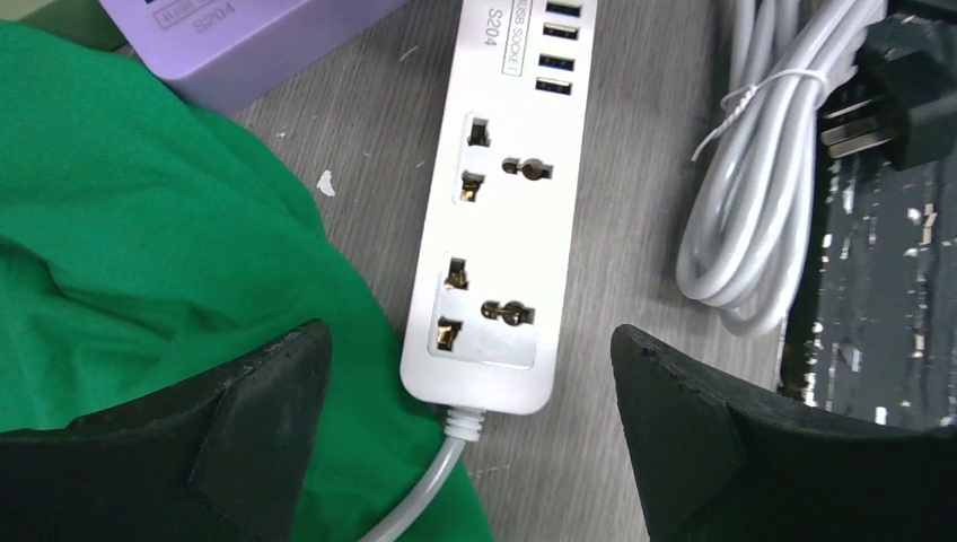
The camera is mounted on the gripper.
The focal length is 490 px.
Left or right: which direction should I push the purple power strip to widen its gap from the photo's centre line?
left
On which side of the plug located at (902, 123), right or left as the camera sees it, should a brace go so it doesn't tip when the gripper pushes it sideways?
right
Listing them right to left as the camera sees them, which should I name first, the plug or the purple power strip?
the plug
